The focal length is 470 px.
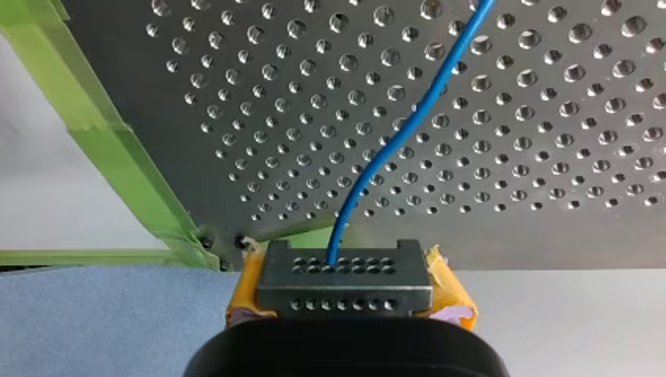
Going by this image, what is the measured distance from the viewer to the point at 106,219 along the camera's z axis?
363 mm

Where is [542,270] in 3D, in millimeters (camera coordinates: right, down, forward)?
(155, 52, 354)

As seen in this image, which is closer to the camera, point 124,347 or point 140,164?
point 140,164

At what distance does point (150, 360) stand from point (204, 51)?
0.399m

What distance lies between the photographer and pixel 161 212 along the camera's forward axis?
34.1 centimetres

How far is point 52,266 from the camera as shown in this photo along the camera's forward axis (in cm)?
43.2

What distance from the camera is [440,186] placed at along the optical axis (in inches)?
11.06

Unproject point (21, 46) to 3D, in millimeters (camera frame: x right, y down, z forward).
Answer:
(-163, -81, 246)

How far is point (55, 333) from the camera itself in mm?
486

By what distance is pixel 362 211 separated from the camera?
30.8 cm

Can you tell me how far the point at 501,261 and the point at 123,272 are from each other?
1.065 feet

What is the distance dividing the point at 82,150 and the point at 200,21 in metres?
0.135

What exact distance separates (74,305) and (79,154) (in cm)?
22.3

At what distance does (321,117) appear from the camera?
0.833ft

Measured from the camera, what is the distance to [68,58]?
0.248 meters

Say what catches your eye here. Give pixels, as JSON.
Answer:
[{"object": "blue cable", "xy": [393, 142]}]

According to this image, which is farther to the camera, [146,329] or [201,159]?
[146,329]

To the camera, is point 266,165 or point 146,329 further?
point 146,329
